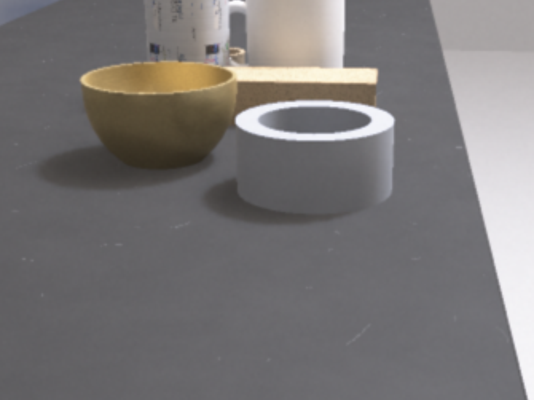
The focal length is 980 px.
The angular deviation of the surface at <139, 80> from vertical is 5°.
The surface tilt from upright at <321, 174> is 0°.
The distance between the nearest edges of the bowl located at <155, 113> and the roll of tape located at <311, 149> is 2.6 centimetres.
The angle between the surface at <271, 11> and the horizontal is 90°.
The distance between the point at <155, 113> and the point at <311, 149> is 12.7 centimetres.
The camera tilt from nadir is 71°.
